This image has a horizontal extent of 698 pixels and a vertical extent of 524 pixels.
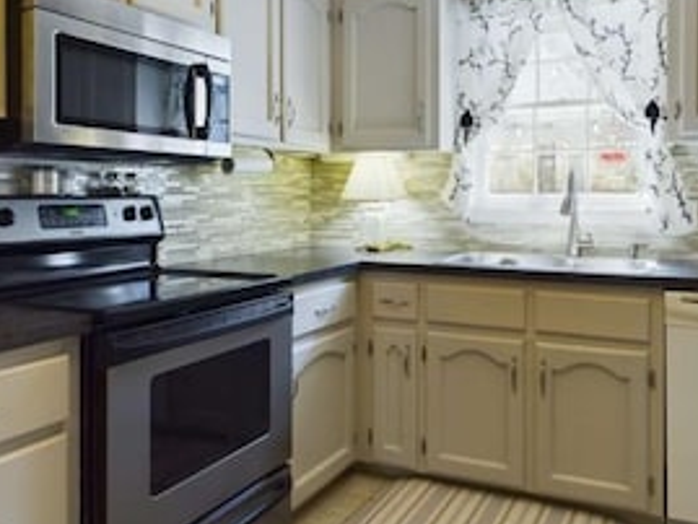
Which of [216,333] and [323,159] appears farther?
[323,159]

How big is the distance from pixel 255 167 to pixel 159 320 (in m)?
1.46

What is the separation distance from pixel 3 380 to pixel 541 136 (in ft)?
7.69

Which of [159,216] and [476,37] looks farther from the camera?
[476,37]

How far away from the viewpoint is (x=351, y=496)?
273 cm

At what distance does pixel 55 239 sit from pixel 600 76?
85.5 inches

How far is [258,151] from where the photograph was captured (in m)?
3.02

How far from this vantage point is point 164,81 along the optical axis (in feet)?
6.67

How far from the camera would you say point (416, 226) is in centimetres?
326

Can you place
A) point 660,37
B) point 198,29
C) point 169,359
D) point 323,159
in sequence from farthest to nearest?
point 323,159, point 660,37, point 198,29, point 169,359

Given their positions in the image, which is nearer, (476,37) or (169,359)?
(169,359)

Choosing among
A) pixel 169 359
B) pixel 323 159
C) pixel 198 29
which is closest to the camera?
pixel 169 359

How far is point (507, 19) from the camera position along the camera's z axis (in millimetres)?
2970

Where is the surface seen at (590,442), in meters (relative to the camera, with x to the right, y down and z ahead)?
(0.84, 0.61, 2.44)

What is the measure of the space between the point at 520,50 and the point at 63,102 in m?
2.00

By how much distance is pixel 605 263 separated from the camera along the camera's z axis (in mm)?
2653

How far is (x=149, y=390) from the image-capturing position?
65.8 inches

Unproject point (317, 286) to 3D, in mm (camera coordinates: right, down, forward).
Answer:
(-105, 72, 2506)

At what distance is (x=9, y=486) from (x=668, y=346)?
1905 millimetres

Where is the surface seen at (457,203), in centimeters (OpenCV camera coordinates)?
(50, -28, 312)

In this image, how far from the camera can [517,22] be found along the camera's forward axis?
9.68ft

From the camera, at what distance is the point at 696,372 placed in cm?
223

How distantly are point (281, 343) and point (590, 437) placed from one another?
3.73 feet
